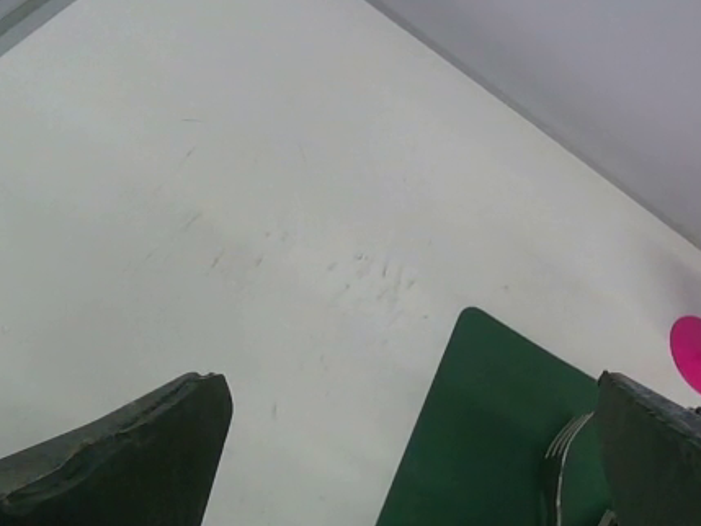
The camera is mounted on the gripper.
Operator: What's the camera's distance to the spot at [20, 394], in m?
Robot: Approximately 0.318 meters
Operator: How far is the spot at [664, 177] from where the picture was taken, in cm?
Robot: Approximately 57.7 centimeters
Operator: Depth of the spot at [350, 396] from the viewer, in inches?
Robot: Approximately 15.0 inches
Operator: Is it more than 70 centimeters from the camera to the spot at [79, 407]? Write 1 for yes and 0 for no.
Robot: 0
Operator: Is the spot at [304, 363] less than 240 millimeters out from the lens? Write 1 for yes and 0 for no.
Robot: 0
